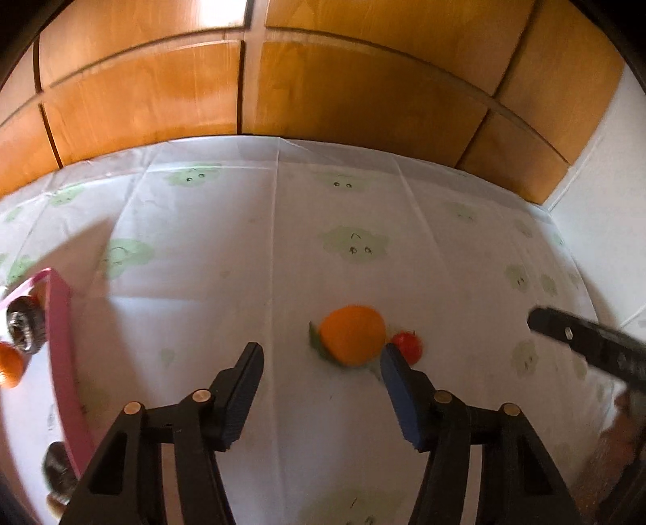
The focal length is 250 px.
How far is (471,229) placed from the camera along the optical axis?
28.1 cm

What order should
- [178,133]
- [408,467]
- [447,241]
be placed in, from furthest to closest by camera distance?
[178,133] → [447,241] → [408,467]

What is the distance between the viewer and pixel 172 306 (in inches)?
6.00

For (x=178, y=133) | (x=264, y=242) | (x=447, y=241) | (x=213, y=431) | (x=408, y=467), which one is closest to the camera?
(x=213, y=431)

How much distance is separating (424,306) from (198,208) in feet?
0.727

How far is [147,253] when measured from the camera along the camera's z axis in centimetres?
16.9

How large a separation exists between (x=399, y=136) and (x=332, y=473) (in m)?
0.423

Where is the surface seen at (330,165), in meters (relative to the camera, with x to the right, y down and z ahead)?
(0.012, -0.142, 0.281)

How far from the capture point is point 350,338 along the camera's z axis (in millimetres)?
139

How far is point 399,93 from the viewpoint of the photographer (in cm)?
26.7

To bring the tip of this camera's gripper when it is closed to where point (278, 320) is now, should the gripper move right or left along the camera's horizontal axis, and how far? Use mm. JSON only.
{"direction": "left", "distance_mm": 29}

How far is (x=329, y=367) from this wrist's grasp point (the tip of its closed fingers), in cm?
3.4

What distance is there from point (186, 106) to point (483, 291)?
17.39 inches

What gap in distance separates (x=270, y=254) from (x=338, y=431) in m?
0.139

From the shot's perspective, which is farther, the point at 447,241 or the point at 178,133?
the point at 178,133

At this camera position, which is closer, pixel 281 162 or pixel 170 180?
pixel 170 180

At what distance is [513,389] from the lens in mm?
169

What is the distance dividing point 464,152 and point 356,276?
14.26 inches

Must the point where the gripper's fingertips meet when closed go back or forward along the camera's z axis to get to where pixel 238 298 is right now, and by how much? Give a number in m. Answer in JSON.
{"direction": "forward", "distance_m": 0.038}

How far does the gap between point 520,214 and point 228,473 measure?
58.2 centimetres

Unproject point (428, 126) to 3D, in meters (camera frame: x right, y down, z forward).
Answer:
(0.172, -0.249, 0.313)

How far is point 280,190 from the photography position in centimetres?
23.8

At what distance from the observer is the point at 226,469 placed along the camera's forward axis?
106 mm

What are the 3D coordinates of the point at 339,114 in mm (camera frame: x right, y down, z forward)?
(27, -239, 296)

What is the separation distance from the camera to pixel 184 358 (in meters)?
0.136

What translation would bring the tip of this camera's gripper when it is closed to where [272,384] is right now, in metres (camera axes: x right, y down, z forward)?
(-0.030, 0.029, 0.012)

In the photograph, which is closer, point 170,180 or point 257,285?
point 257,285
